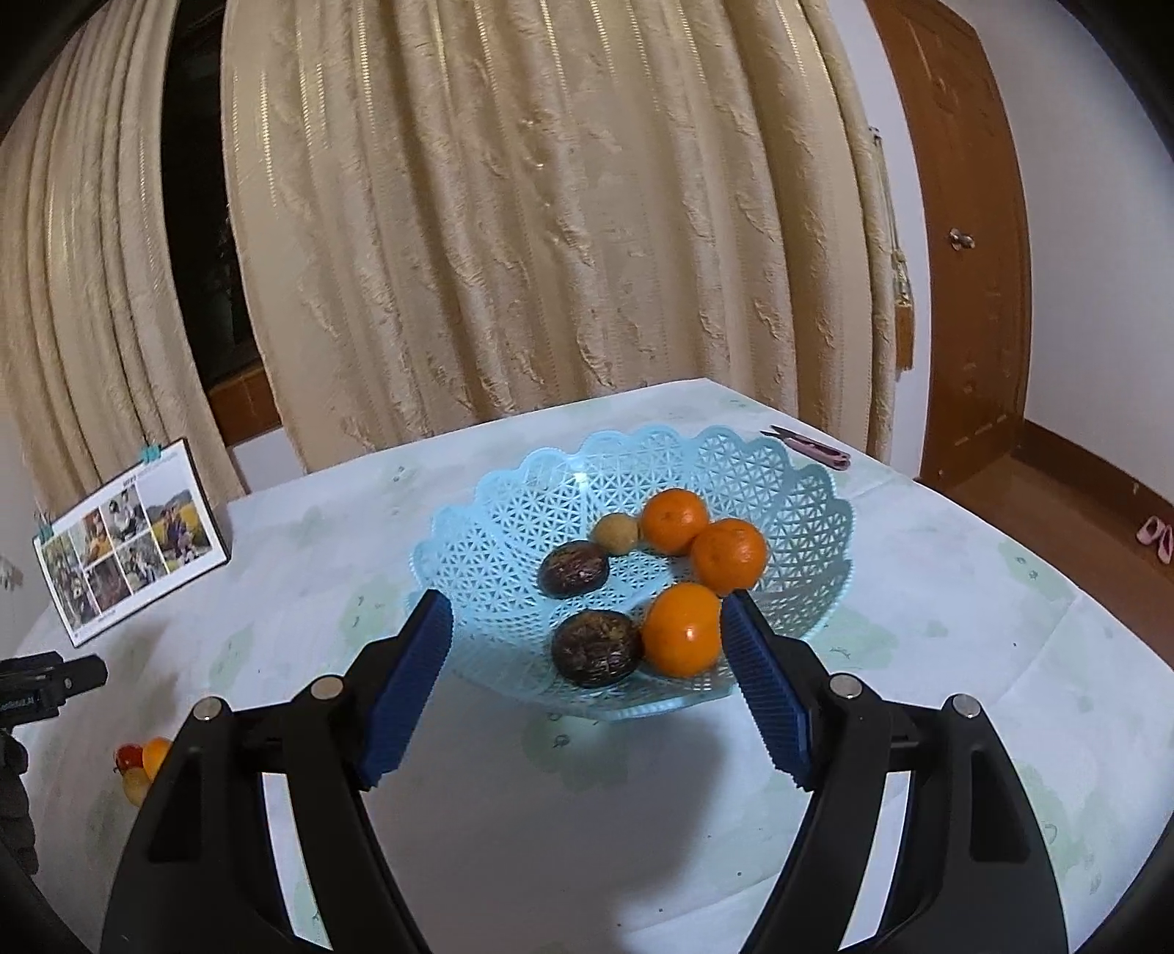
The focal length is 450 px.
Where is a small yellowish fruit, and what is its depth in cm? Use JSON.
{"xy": [614, 531], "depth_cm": 26.2}
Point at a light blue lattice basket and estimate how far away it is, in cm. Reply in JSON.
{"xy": [807, 505], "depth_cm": 21.3}
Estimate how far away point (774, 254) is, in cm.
67.4
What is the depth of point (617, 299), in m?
0.743
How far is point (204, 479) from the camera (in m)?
0.580
